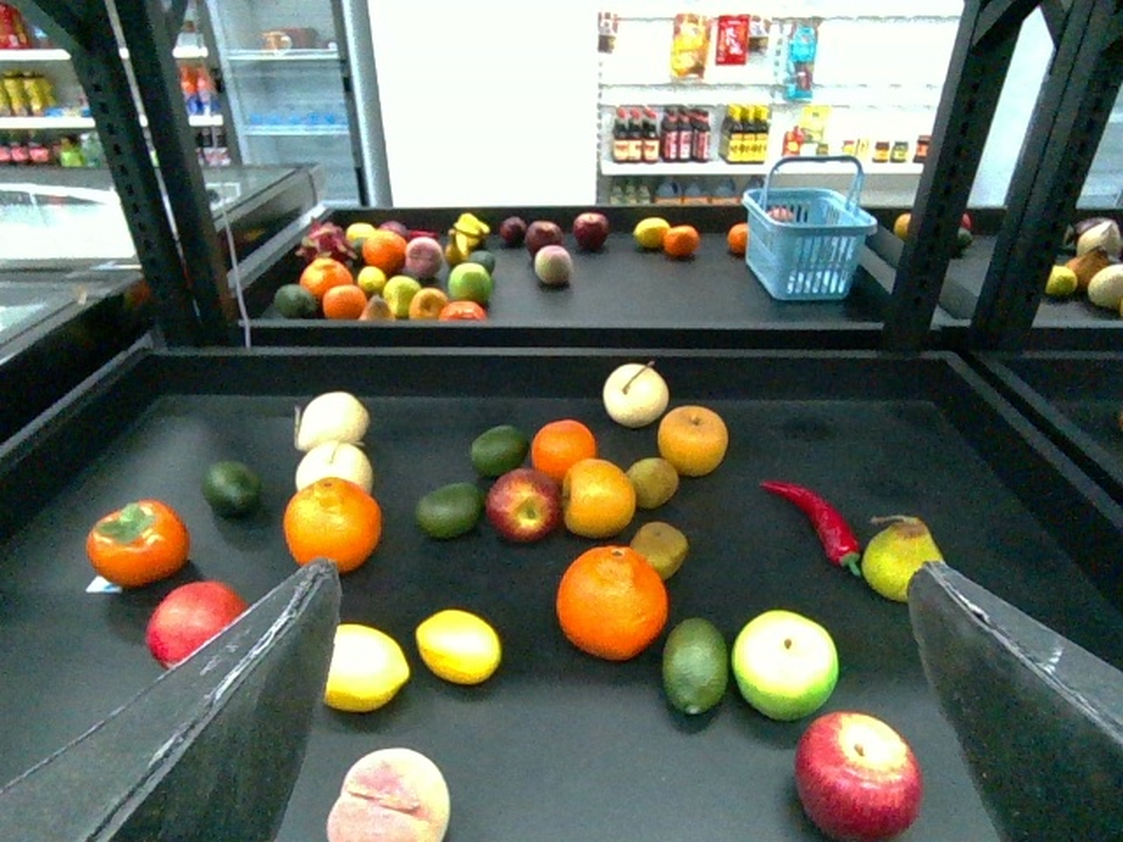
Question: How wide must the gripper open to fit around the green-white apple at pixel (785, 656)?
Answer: Around 8.1 centimetres.

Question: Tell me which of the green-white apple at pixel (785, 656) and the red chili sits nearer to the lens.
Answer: The green-white apple.

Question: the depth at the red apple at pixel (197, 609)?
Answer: Around 58.0 centimetres.

